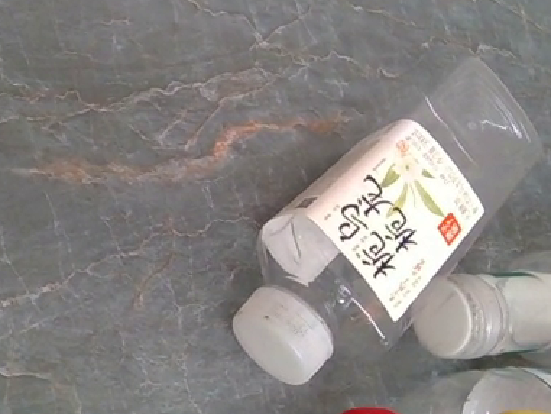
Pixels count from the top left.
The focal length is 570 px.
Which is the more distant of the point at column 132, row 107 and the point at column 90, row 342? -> the point at column 132, row 107
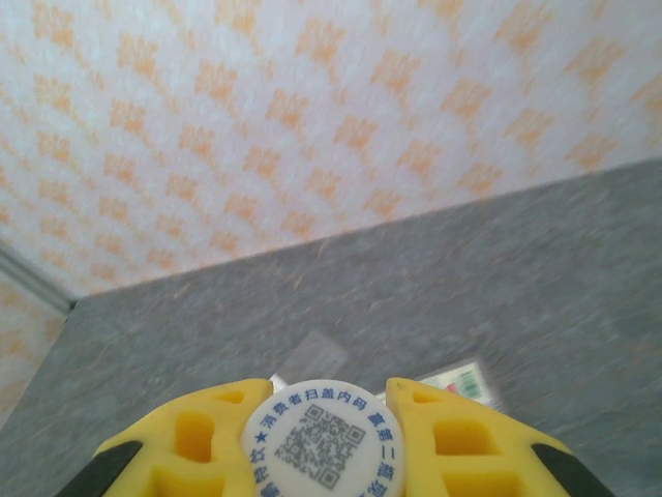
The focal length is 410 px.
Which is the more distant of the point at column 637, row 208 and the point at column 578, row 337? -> the point at column 637, row 208
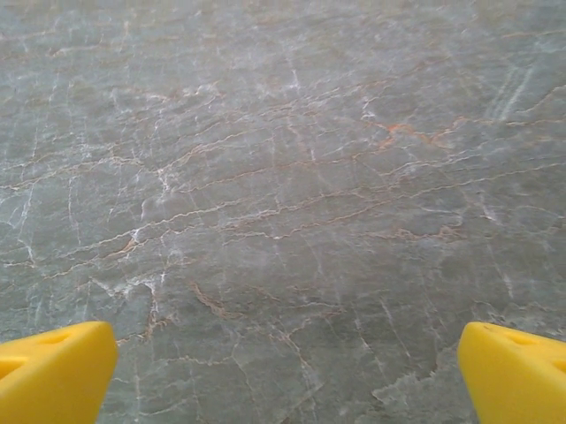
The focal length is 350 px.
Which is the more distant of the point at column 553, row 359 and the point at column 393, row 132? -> the point at column 393, row 132
